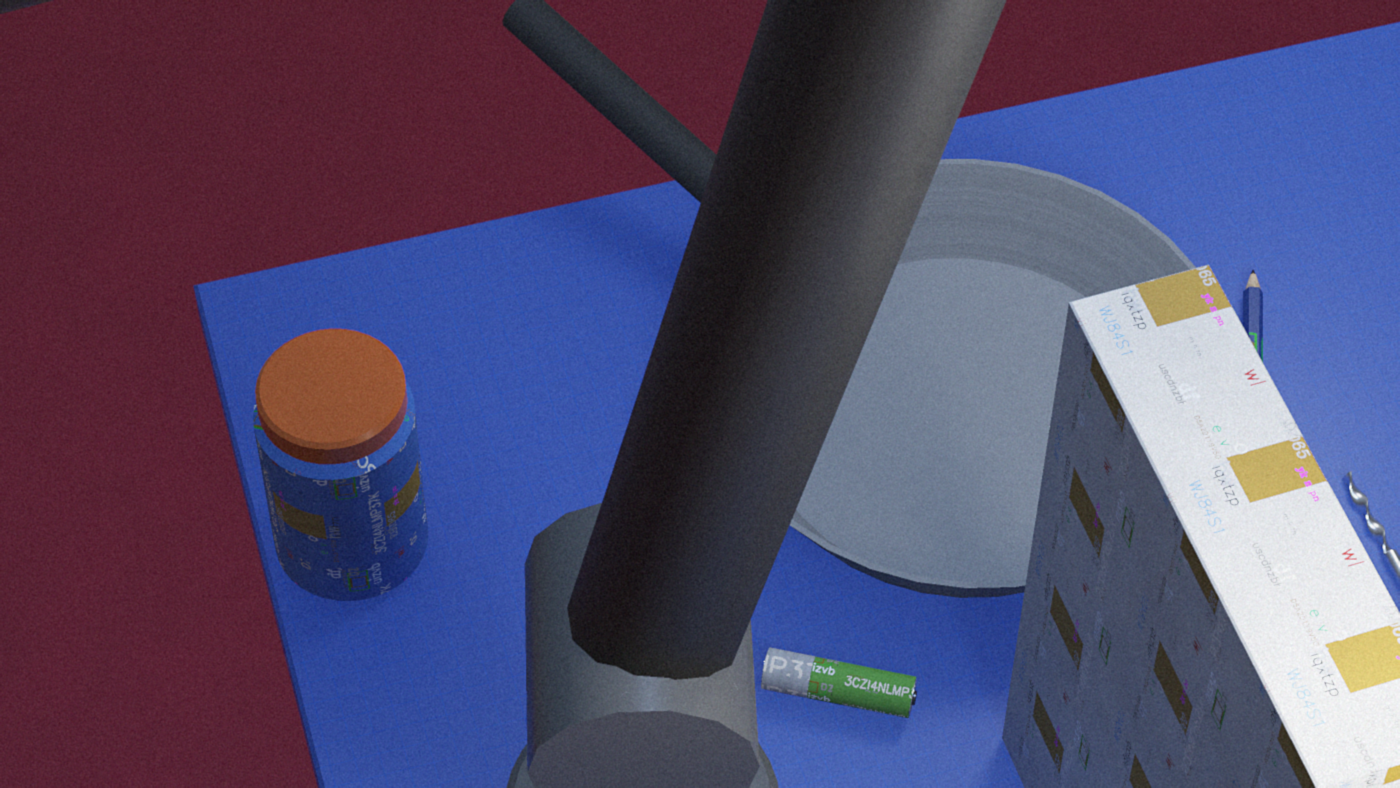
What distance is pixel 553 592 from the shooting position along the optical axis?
126.2cm

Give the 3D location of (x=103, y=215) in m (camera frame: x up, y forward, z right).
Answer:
(0.136, 2.521, -0.453)

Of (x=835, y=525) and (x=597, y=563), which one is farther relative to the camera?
(x=835, y=525)

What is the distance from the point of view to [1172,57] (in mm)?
2622

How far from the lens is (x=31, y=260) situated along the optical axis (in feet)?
8.186

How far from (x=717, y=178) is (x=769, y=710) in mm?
441

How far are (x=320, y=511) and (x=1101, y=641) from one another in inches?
13.77

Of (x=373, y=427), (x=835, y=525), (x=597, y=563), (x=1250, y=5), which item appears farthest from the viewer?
(x=1250, y=5)

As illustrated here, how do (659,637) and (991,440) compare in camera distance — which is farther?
(991,440)

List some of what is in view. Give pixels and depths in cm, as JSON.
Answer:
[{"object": "battery", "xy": [839, 682], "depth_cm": 142.0}]

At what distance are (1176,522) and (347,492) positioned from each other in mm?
406

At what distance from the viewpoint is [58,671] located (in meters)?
2.282

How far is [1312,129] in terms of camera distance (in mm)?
1628

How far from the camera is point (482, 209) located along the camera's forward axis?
8.289 ft

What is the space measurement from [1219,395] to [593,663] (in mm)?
254

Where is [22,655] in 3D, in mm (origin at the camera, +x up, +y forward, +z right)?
(-180, 2289, -467)

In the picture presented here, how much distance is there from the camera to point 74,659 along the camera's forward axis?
2287 mm

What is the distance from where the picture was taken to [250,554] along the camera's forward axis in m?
2.339
